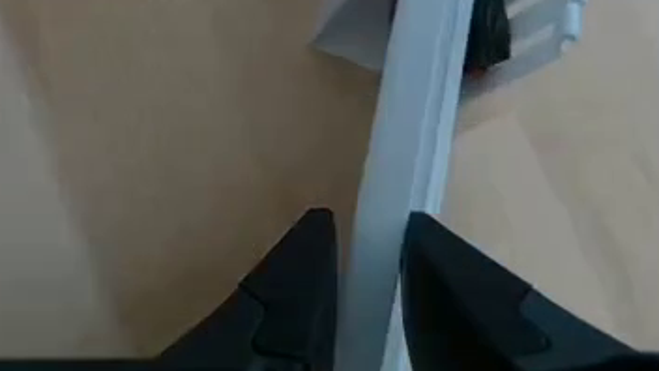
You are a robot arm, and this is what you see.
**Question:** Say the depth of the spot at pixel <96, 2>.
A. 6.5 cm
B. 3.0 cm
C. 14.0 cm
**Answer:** C.

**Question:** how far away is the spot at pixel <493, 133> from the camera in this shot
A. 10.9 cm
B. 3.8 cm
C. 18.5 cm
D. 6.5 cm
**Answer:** C.

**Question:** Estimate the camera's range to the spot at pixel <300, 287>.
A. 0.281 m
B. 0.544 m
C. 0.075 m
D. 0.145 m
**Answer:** C.

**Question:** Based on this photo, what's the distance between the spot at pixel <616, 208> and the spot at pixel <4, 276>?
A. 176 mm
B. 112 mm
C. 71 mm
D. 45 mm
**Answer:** A.

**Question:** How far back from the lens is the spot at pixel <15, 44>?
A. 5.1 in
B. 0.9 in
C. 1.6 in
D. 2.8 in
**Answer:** A.

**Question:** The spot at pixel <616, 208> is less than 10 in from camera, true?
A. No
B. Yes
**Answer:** B.

